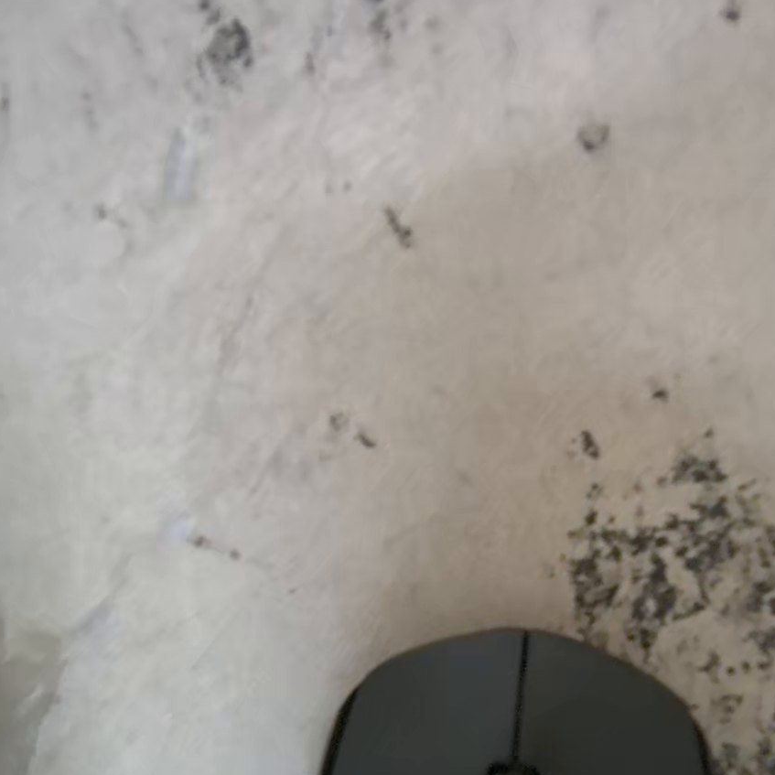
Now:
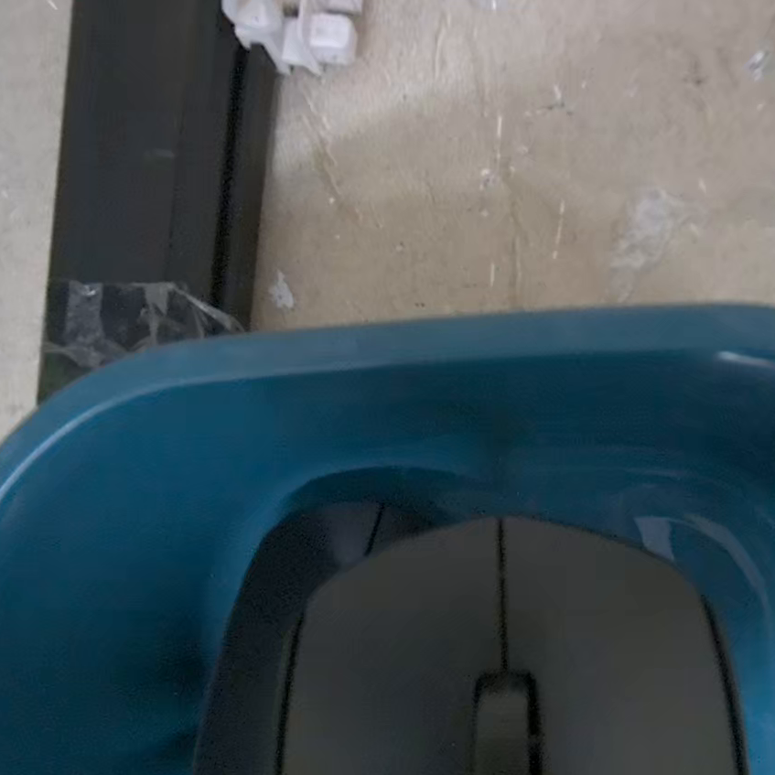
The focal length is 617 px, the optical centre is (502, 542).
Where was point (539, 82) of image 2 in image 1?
out of view
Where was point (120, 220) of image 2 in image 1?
out of view
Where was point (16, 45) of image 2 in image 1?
out of view
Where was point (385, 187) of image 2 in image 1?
out of view
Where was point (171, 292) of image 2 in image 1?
out of view
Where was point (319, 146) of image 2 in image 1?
out of view
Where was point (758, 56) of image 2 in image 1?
out of view
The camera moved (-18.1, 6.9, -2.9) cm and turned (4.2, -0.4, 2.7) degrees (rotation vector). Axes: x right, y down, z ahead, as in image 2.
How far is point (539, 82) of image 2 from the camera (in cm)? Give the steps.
In image 1: out of view, so can't triangulate
Depth by eye ≈ 14.1 cm
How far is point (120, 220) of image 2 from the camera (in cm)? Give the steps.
In image 1: out of view, so can't triangulate
Depth by eye ≈ 14.0 cm
